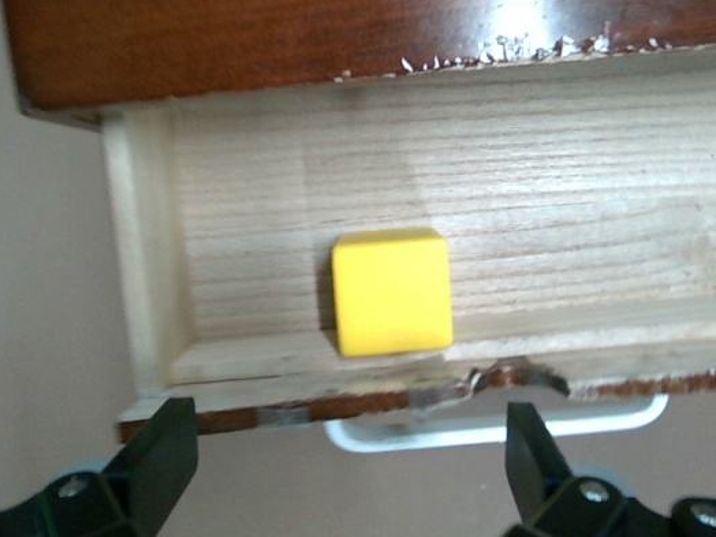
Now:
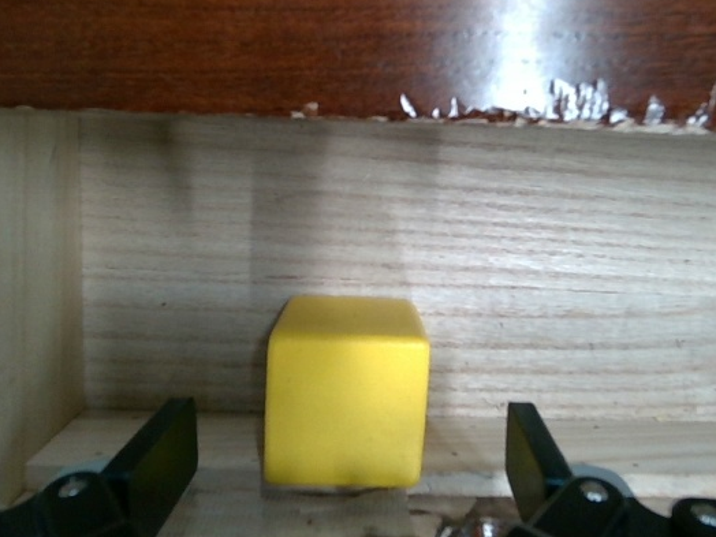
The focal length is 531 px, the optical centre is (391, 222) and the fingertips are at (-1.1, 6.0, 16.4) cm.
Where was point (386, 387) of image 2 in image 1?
[418, 274]
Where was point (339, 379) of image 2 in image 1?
[384, 272]
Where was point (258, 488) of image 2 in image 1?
[337, 366]
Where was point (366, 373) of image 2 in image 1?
[403, 265]
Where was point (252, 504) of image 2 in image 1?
[334, 373]
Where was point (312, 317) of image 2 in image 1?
[359, 238]
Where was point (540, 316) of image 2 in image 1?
[534, 228]
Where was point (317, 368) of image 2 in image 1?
[368, 266]
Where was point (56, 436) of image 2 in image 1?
[185, 352]
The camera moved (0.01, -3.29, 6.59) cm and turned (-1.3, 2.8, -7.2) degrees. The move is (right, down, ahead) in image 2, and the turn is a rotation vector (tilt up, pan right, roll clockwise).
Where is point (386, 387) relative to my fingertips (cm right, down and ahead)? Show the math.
In image 1: (418, 274)
Lens distortion: small
Corrected for the turn = (418, 274) rotated by (1.3, -2.8, 7.2) degrees = (386, 263)
Parallax in y = 263 - 387 = -124 px
Pixels from centre = 263 - 222 = 41 px
Depth = (focal length * move down - pixels from centre * move ahead) / parallax = (531 * (-3.29) - 41 * 6.59) / (-124) = (-1746.99 - 270.19) / (-124) = -2017.18 / (-124) = 16.3 cm
Right of the camera = (x - centre x) * depth / focal length = (386 - 391) * 16.3 / 531 = -0.2 cm
Down from the camera = (y - centre y) * depth / focal length = (387 - 222) * 16.3 / 531 = 5.1 cm
Offset = (right, down, depth) - fingertips = (-0.2, 5.1, 16.3) - (-1.1, 6.0, 16.4) = (0.9, -0.9, -0.1) cm
Would closing now pinch that exact spot? yes
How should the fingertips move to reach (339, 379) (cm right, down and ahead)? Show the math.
In image 1: (384, 272)
Lens distortion: small
Corrected for the turn = (384, 272) rotated by (1.3, -2.8, 7.2) degrees = (353, 257)
Parallax in y = 257 - 379 = -122 px
Pixels from centre = 257 - 222 = 35 px
Depth = (focal length * move down - pixels from centre * move ahead) / parallax = (531 * (-3.29) - 35 * 6.59) / (-122) = (-1746.99 - 230.65) / (-122) = -1977.64 / (-122) = 16.2 cm
Right of the camera = (x - centre x) * depth / focal length = (339 - 391) * 16.2 / 531 = -1.6 cm
Down from the camera = (y - centre y) * depth / focal length = (379 - 222) * 16.2 / 531 = 4.8 cm
Offset = (right, down, depth) - fingertips = (-1.6, 4.8, 16.2) - (-1.1, 6.0, 16.4) = (-0.5, -1.2, -0.2) cm
Would closing now pinch that exact spot? maybe
